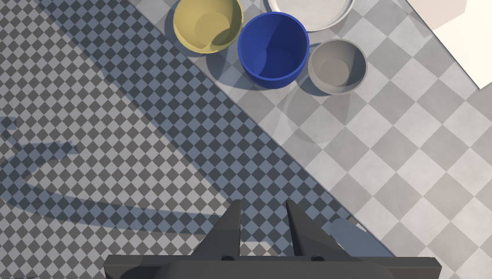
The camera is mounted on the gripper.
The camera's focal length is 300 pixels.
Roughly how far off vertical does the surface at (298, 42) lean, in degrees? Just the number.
7
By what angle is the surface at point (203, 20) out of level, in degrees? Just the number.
2
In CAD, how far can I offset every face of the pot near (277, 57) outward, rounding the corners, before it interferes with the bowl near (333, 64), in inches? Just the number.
0.4
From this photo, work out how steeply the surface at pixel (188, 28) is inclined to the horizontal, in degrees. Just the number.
44
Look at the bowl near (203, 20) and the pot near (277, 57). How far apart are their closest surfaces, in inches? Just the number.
1.0
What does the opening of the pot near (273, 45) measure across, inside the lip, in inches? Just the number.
4.1
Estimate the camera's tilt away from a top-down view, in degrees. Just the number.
9
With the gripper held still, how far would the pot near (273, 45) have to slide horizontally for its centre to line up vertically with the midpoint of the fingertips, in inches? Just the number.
8.4
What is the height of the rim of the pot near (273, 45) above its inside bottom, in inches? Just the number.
3.7
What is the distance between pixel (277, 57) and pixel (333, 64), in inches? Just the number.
4.1
